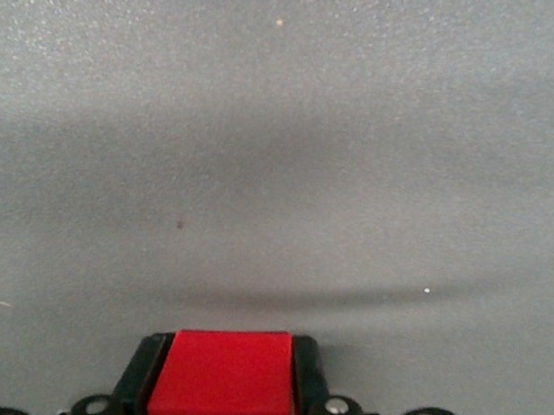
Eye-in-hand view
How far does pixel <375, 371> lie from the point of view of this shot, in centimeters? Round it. 16 centimeters
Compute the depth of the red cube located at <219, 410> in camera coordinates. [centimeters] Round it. 12 centimeters
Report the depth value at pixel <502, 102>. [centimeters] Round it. 14 centimeters
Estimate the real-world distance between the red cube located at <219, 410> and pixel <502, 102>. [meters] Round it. 0.11 meters
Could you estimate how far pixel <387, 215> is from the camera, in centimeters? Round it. 15 centimeters
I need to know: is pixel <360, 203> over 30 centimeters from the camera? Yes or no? no
